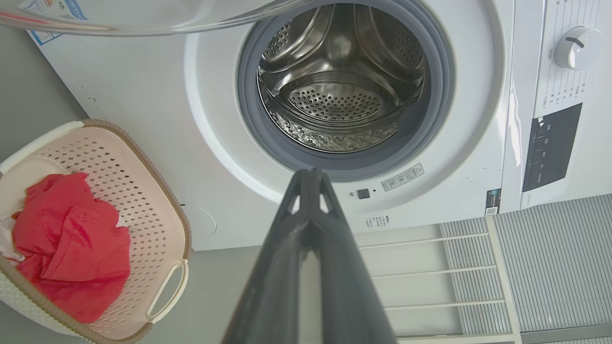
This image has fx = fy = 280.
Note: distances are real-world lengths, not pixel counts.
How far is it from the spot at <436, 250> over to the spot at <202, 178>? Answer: 174.8 centimeters
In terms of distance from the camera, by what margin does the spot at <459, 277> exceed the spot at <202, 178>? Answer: 117.1 centimeters
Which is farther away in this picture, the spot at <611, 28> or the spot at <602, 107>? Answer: the spot at <602, 107>
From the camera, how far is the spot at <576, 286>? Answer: 149.9 centimeters
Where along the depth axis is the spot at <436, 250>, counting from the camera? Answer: 183.6 centimeters
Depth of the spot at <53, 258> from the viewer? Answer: 37.6 centimeters
